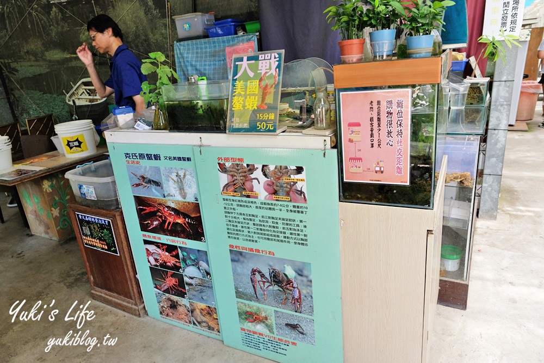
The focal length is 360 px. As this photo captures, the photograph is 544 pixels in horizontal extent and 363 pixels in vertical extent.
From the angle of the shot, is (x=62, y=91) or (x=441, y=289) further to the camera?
(x=62, y=91)

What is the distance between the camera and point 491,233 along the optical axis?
297 centimetres

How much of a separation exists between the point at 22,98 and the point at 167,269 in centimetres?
529

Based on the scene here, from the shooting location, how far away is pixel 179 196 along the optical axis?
1.83 metres

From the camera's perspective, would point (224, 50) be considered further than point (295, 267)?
Yes

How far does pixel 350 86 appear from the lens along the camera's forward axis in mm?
1271

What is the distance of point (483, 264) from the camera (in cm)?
255

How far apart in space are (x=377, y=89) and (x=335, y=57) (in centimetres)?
148

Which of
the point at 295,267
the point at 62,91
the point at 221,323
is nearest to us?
the point at 295,267

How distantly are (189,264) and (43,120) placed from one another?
10.9 ft

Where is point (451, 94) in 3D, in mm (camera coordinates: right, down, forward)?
(1068, -515, 2123)

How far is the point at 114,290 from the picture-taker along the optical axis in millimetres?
2354

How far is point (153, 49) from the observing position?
169 inches

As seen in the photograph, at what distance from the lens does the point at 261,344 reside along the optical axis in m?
1.86

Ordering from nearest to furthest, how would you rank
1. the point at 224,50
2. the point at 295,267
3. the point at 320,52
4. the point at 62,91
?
the point at 295,267 < the point at 320,52 < the point at 224,50 < the point at 62,91

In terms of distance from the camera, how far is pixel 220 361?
1896 mm

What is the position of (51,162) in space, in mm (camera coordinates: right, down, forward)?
(-1950, -164, 3150)

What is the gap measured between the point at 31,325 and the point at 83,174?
3.34 feet

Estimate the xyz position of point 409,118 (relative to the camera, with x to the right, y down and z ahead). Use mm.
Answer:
(477, -216, 1231)

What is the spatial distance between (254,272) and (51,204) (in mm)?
2548

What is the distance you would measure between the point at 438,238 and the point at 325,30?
1635 mm

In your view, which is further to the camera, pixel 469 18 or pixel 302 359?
pixel 469 18

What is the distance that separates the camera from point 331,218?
4.86ft
